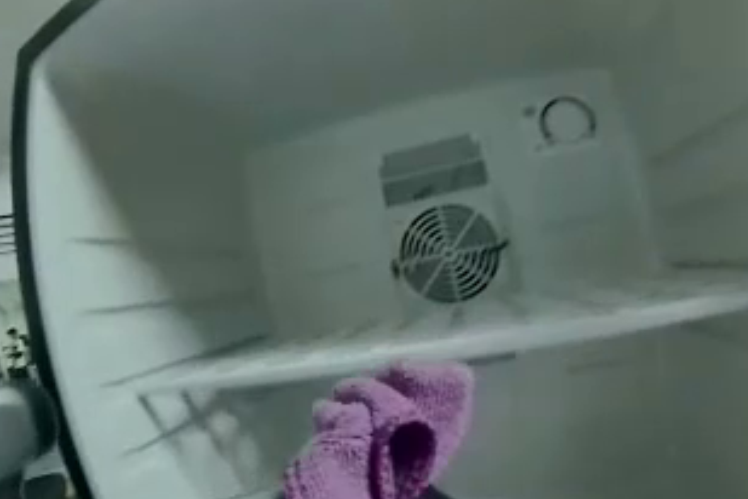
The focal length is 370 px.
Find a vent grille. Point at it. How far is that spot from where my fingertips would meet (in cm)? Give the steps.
Where the fingertips would meet: pixel (350, 477), depth ≈ 10.7 cm
Vent grille: pixel (449, 250), depth ≈ 29.3 cm
Forward = object depth − fingertip depth = 29.3 − 10.7 = 18.6 cm
Right of the fingertips ≈ 6.9 cm
Down from the fingertips ≈ -9.7 cm
Distance = √(forward² + right² + down²) = √(18.6² + 6.9² + (-9.7)²) = 22.1 cm
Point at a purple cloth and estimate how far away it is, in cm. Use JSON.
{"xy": [388, 432], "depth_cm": 8.9}
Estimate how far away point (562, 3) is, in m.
0.178
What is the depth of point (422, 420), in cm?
9.3
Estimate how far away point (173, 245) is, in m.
0.236
